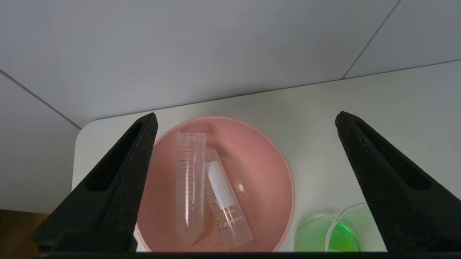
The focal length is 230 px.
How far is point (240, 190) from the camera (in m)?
0.28
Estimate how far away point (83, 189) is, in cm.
7.5
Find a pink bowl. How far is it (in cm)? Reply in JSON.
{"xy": [255, 166], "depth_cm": 26.2}
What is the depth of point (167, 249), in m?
0.21
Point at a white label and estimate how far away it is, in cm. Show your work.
Location: (220, 186)
Edge pixels: (211, 162), (227, 206)
Span in the image = √((227 - 211)² + (206 - 162)²) = 47 px
Actual span ≈ 5.3 cm
Distance = focal length · actual span / span in the image = 230 · 5.3 / 47 = 25.9 cm
